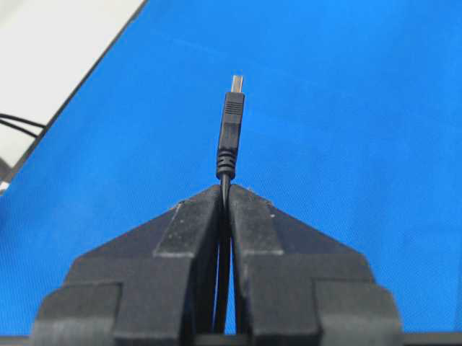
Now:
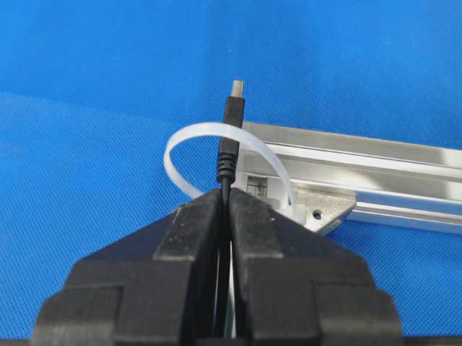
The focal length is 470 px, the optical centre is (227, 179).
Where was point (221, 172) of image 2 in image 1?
moved
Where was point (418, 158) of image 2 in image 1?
out of view
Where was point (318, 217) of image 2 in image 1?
out of view
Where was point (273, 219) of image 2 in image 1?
on the gripper
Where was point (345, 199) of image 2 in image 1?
out of view
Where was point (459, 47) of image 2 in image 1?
out of view
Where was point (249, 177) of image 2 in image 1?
out of view
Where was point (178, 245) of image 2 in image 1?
on the gripper
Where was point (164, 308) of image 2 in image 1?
on the gripper
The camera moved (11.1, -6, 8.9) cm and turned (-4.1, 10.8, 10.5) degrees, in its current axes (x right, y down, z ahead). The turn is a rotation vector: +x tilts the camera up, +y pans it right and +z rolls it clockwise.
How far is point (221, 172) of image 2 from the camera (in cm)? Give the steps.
In image 1: it moved, so can't triangulate
Depth ≈ 15.8 cm
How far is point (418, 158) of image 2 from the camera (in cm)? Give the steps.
In image 1: out of view, so can't triangulate
Depth ≈ 18.5 cm
